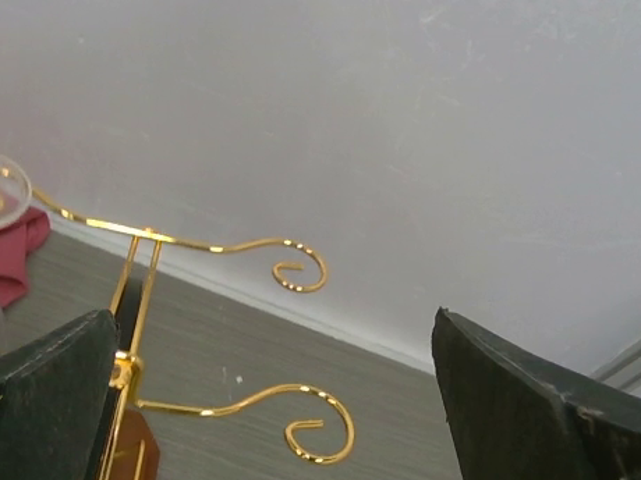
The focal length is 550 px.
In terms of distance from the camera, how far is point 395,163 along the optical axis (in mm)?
554

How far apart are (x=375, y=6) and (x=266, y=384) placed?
0.395 meters

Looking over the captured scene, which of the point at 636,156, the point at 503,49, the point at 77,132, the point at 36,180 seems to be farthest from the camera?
the point at 36,180

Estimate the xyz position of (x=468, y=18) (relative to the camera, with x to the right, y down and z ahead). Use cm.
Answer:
(12.1, -18.1, 46.1)

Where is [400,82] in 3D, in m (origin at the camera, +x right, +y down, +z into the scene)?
(0.071, -0.141, 0.502)

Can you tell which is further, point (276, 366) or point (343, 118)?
point (276, 366)

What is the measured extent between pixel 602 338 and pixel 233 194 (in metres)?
0.473

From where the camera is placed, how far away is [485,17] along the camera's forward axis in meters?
0.459

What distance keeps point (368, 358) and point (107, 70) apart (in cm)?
44.4

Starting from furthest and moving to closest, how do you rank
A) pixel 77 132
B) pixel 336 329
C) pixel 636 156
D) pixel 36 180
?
1. pixel 336 329
2. pixel 36 180
3. pixel 77 132
4. pixel 636 156

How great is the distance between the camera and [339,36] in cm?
48.1

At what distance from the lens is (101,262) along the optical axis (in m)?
0.622

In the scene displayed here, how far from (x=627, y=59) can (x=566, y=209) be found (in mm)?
153

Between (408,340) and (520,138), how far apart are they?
1.008 feet

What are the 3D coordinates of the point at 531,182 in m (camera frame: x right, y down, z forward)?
(0.205, -0.055, 0.551)

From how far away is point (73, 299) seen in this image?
22.55 inches

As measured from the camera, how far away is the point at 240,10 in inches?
18.71

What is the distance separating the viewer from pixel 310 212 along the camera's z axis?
0.605 meters

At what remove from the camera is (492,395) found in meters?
0.110

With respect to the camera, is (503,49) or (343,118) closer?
(503,49)

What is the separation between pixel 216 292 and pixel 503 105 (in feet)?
1.239

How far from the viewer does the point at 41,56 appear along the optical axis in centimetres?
51.9

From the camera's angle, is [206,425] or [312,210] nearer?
[206,425]
